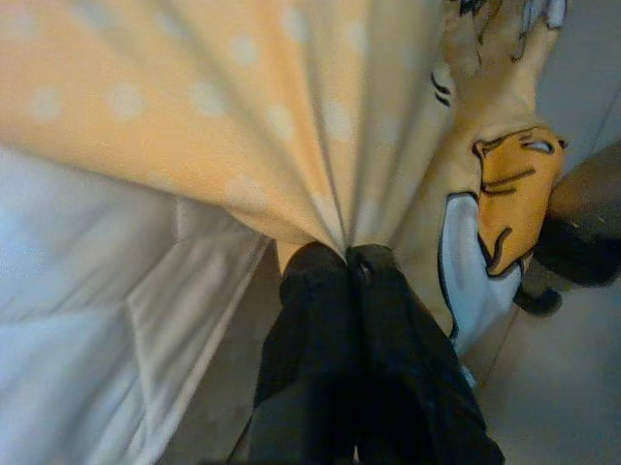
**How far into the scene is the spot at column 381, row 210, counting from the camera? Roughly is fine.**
About 98 millimetres.

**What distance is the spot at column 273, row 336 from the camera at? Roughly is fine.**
About 71 millimetres.

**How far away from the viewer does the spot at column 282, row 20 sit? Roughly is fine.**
About 102 millimetres.

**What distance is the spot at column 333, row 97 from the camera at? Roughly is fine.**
About 96 millimetres.

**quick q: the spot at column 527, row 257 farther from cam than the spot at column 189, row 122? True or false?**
True.

